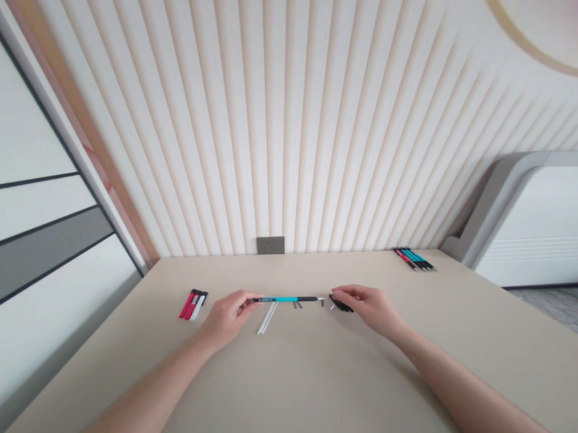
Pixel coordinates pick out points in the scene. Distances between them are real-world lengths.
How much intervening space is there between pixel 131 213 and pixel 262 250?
15.55 inches

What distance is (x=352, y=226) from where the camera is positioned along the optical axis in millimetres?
618

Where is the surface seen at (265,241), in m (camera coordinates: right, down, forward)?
(-0.073, 0.101, 0.595)

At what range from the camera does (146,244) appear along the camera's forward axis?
0.559 m

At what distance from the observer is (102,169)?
0.407 meters

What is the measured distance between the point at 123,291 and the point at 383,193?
0.774 metres

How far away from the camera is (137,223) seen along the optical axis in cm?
51.1

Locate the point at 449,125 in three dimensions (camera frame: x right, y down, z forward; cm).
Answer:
(37.3, -28.1, 46.1)

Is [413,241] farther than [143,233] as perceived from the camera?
Yes

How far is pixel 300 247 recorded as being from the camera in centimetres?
64.4

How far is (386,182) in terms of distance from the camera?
537 mm

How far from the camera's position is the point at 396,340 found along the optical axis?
1.044ft

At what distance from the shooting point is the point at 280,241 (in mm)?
600

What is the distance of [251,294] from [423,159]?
1.922 ft

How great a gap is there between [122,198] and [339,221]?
1.990 feet

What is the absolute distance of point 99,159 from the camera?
0.393 m

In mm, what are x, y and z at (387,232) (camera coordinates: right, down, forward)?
(323, 70, 652)

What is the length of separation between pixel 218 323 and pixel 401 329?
11.49 inches

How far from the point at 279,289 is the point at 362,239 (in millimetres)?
345
